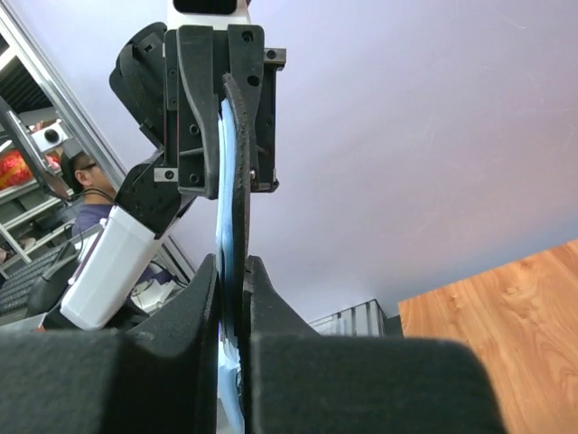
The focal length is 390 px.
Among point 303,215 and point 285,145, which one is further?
point 303,215

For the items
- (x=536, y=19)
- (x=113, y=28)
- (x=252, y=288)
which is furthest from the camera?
(x=113, y=28)

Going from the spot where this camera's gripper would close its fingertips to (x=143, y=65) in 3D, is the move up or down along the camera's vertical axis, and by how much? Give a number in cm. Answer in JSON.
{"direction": "up", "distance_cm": 13.8}

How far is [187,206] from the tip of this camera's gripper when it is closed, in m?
0.24

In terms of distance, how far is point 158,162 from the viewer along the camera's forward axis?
1.052ft

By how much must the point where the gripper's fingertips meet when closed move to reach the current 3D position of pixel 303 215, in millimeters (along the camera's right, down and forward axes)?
(45, -21, 555)

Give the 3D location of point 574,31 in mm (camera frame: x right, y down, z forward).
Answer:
(378, -247, 550)

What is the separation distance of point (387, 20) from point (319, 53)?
0.10 m

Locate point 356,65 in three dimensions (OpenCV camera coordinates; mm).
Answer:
(100, -229, 597)

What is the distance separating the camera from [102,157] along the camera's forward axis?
0.68 metres

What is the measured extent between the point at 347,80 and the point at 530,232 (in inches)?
15.00

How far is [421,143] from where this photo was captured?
62.9 centimetres

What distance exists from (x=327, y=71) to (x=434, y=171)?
23.2cm

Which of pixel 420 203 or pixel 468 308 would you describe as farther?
pixel 420 203

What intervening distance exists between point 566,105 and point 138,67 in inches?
23.09

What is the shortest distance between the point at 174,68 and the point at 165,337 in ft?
0.68

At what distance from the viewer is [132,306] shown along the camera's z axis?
48.5 cm

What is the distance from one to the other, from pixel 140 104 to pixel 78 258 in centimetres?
36.6

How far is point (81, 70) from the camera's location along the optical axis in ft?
2.10

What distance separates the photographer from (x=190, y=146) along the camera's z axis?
22.6cm

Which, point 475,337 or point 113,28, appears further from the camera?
point 113,28

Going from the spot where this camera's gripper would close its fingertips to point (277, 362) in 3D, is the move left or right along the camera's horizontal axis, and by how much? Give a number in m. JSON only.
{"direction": "right", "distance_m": 0.019}

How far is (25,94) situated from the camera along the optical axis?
349.7cm

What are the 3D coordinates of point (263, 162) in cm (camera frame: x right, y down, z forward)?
(-1.7, -3.5, 24.8)

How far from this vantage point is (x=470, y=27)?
0.56m

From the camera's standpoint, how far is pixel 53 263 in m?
0.60

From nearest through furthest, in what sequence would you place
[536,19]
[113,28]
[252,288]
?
[252,288], [536,19], [113,28]
